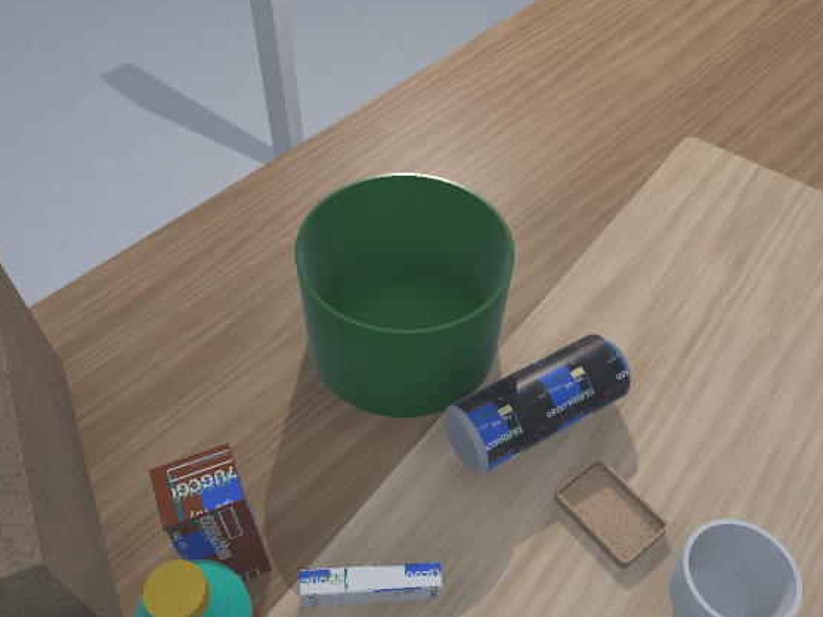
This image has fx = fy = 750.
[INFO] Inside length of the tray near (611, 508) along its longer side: 0.063m
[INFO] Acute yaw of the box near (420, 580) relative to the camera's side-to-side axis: 5°
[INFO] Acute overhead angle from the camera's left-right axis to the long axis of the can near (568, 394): 31°
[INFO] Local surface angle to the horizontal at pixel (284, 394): 0°
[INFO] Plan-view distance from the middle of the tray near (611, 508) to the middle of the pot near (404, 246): 0.210m
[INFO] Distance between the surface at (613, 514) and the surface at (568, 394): 0.089m
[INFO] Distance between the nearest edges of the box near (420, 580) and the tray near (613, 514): 0.099m
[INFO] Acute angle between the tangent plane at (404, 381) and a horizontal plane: 90°
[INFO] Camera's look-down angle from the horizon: 51°
